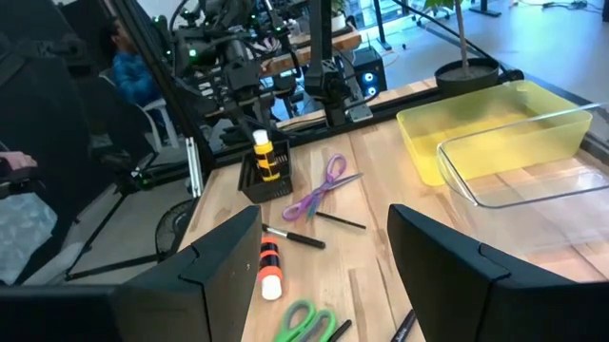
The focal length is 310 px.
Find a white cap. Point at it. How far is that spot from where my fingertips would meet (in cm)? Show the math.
Where the fingertips would meet: pixel (333, 221), depth ≈ 10.9 cm
White cap: pixel (271, 281), depth ≈ 42.9 cm
Forward = object depth - fingertip depth = 42.9 - 10.9 = 32.0 cm
Right of the fingertips ≈ -5.5 cm
Down from the fingertips ≈ 13.8 cm
Distance = √(forward² + right² + down²) = √(32.0² + (-5.5)² + 13.8²) = 35.3 cm
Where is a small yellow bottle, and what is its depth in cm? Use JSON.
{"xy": [263, 147], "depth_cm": 56.9}
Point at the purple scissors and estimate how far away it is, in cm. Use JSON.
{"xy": [309, 202], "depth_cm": 58.1}
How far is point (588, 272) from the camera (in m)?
0.340
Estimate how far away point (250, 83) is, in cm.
53.1
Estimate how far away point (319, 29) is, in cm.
67.2
